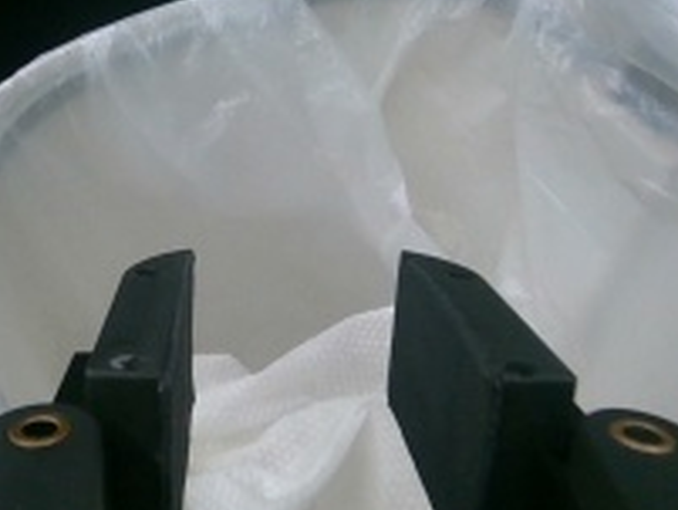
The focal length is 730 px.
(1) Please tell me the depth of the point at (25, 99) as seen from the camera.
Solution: approx. 20.1 cm
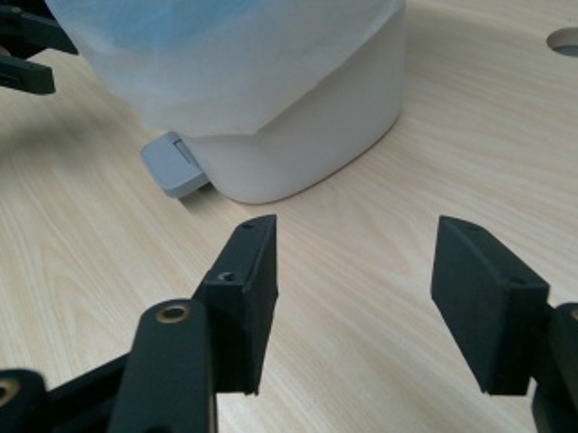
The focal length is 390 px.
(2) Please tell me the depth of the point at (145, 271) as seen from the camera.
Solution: approx. 28.1 cm
